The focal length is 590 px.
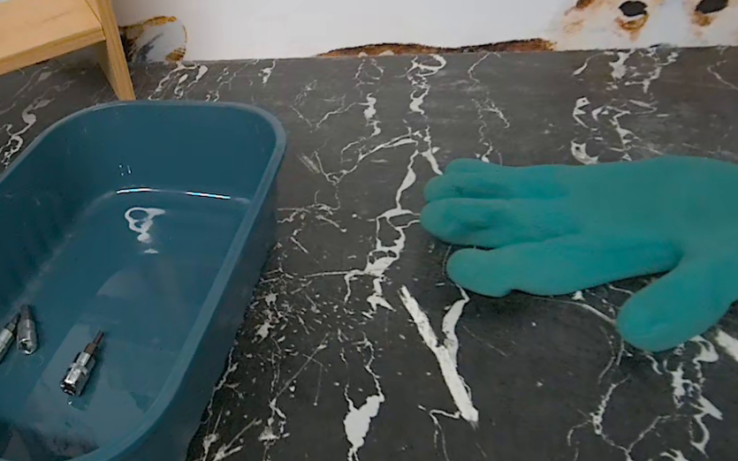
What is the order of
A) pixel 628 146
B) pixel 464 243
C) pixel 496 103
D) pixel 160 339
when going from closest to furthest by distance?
pixel 160 339
pixel 464 243
pixel 628 146
pixel 496 103

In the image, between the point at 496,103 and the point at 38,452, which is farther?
the point at 496,103

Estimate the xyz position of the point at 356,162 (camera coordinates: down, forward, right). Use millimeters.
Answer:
(-44, 431, -13)

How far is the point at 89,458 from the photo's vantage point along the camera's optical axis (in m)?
0.18

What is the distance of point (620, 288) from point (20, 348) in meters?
0.32

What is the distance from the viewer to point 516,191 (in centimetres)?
37.4

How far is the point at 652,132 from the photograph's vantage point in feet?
1.48

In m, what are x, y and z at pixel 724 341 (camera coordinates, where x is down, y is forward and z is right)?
(0.046, 0.324, 0.148)

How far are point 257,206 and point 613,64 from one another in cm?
33.9

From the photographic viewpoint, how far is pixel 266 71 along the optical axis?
544 mm

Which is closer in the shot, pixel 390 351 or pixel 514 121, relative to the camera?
pixel 390 351

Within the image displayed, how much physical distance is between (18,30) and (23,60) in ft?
0.18

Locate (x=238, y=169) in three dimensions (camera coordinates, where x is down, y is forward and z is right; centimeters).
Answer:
(-3.7, 38.0, -8.6)

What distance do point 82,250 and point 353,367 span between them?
192 millimetres

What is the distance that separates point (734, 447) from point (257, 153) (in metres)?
0.25

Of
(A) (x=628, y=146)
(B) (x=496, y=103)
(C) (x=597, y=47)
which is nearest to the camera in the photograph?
(A) (x=628, y=146)

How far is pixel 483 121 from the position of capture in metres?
0.47

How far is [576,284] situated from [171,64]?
16.36 inches

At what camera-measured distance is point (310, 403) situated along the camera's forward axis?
0.28 m

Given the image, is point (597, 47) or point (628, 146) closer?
point (628, 146)

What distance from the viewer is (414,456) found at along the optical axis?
0.887 feet

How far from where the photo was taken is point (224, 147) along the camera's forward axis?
1.231 ft

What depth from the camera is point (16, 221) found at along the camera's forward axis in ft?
1.04
